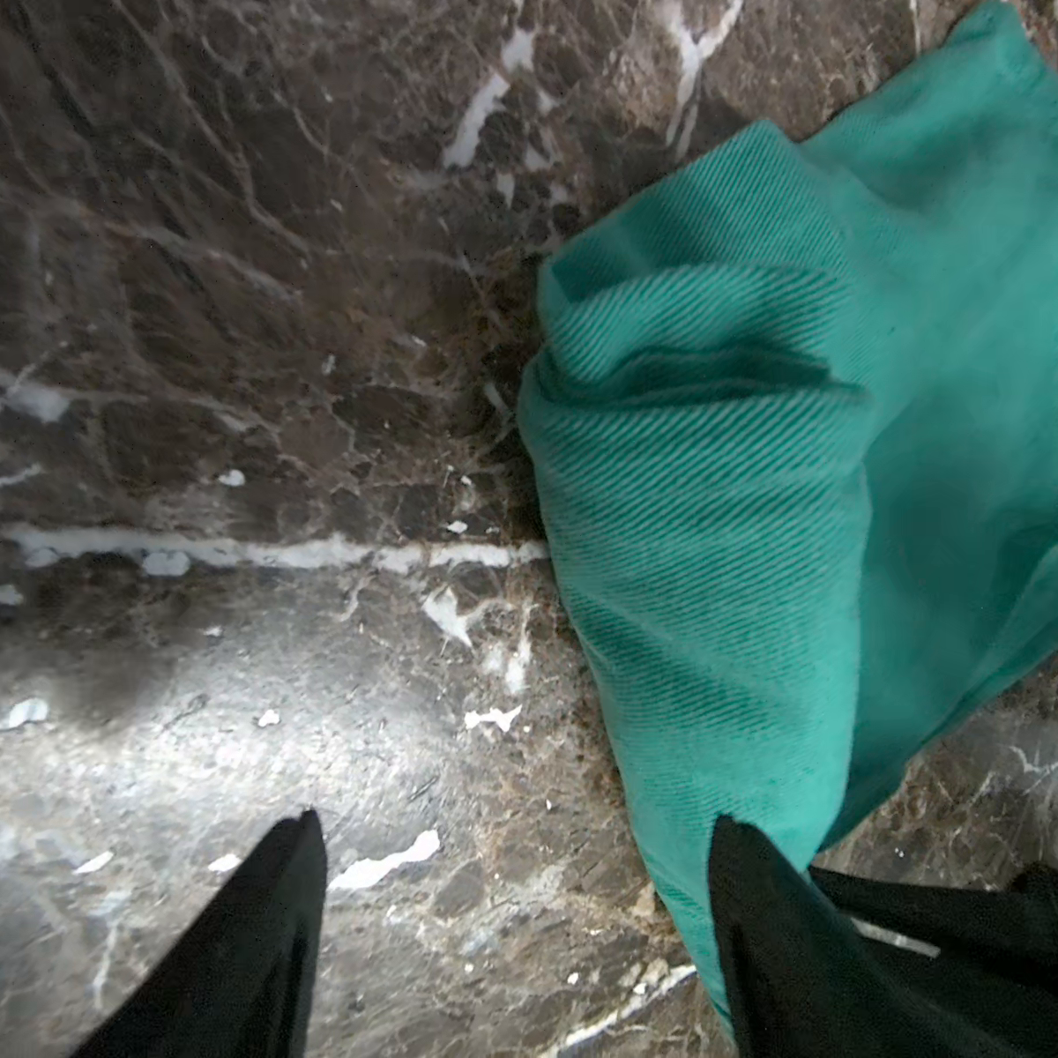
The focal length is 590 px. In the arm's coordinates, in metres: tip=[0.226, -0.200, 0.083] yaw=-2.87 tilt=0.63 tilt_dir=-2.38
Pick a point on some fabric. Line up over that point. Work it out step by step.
Fabric: pixel (836, 446)
Going straight down, the gripper lands at: (385, 681)
Gap right in the picture ≈ 0.071 m
Gap up in the picture ≈ 0.057 m
Picture right, in the arm's axes = (cos(yaw), sin(yaw)) = (cos(-2.87), sin(-2.87)) = (-0.963, -0.268)
Picture up, in the arm's axes = (-sin(yaw), cos(yaw)) = (0.268, -0.963)
Move = gap right * picture right + gap up * picture up = 0.071 * (-0.963, -0.268) + 0.057 * (0.268, -0.963) = (-0.053, -0.074) m
Target = tip + move = (0.226, -0.200) + (-0.053, -0.074) = (0.173, -0.274) m
Distance to move = sqrt((-0.053)^2 + (-0.074)^2) = 0.091 m
Lined up already (within 0.02 m)? 0.091 >= 0.02, so no
